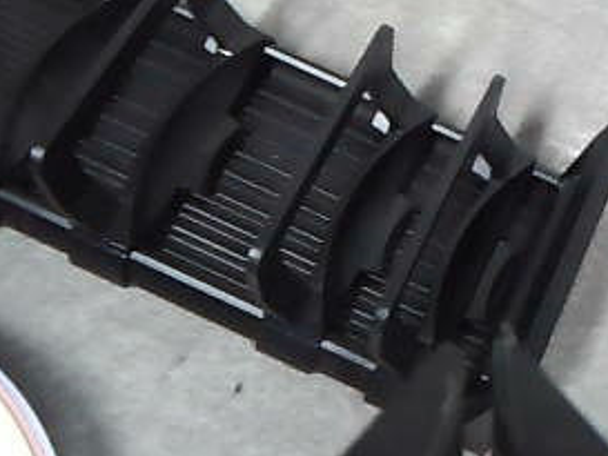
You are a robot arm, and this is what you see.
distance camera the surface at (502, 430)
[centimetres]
10.2 cm or so.

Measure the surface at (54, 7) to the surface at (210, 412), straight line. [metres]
Estimated: 0.181 m.

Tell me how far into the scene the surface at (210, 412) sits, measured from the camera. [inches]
15.3 in from the camera.

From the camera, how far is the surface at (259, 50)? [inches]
Approximately 16.6 in.

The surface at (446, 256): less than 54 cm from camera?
Yes.

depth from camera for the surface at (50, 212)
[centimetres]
About 38.8 cm from the camera.

